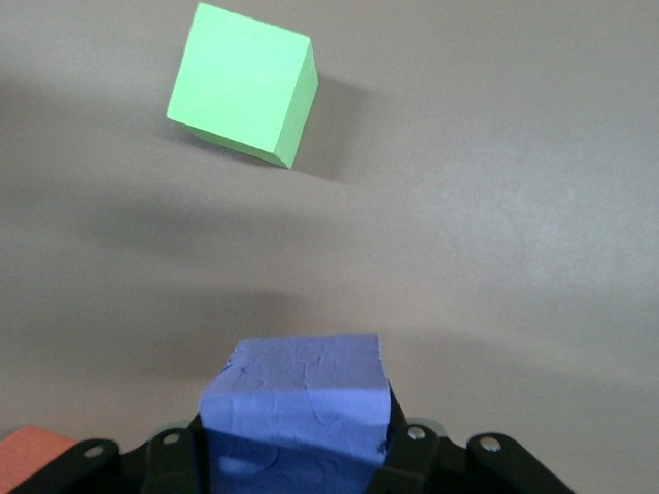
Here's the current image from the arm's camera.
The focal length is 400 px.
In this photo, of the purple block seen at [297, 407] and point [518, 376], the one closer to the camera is the purple block seen at [297, 407].
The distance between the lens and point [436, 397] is 26.6 cm.
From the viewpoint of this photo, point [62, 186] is 27.6 cm away.
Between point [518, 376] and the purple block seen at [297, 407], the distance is 19.2 cm.
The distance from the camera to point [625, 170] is 24.6 cm.
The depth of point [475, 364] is 26.2 cm.
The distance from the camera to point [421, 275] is 26.1 cm.
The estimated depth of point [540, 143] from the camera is 24.9 cm.
